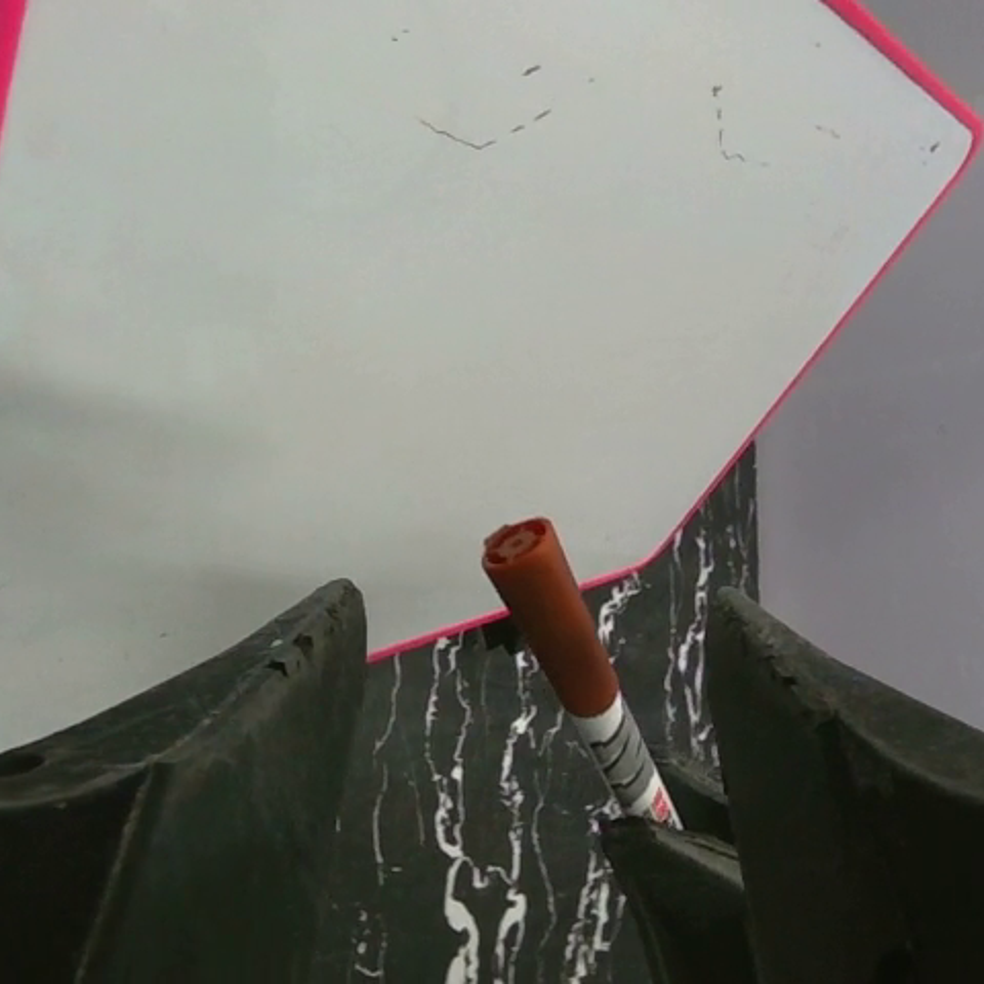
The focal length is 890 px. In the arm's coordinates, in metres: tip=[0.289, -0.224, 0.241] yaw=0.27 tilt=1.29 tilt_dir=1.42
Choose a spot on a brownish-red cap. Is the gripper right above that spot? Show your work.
Brownish-red cap: pixel (527, 568)
Going straight down, the gripper lands at: (531, 606)
Offset right in the image ≈ -0.015 m
Offset up in the image ≈ 0.004 m
Image right, in the arm's axes = (cos(yaw), sin(yaw)) = (cos(0.27), sin(0.27)) = (0.964, 0.267)
Image up, in the arm's axes = (-sin(yaw), cos(yaw)) = (-0.267, 0.964)
Move = offset right · image right + offset up · image up = -0.015 · (0.964, 0.267) + 0.004 · (-0.267, 0.964) = (-0.016, 0.000) m
Target = tip + move = (0.289, -0.224) + (-0.016, 0.000) = (0.273, -0.224) m
Length of the move = √((-0.016)² + 0.000²) = 0.016 m
Lined up (within 0.02 m)? 0.016 < 0.02, so yes
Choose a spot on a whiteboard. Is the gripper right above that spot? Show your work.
Whiteboard: pixel (431, 257)
Going straight down, the gripper lands at: (531, 606)
Offset right in the image ≈ 0.032 m (measured parallel to the ground, though from here the point appears left of the landing spot)
Offset up in the image ≈ 0.093 m
Image right, in the arm's axes = (cos(yaw), sin(yaw)) = (cos(0.27), sin(0.27)) = (0.964, 0.267)
Image up, in the arm's axes = (-sin(yaw), cos(yaw)) = (-0.267, 0.964)
Move = offset right · image right + offset up · image up = 0.032 · (0.964, 0.267) + 0.093 · (-0.267, 0.964) = (0.006, 0.098) m
Target = tip + move = (0.289, -0.224) + (0.006, 0.098) = (0.295, -0.126) m
Length of the move = √(0.006² + 0.098²) = 0.098 m
Lined up (within 0.02 m)? 0.098 ≥ 0.02, so no
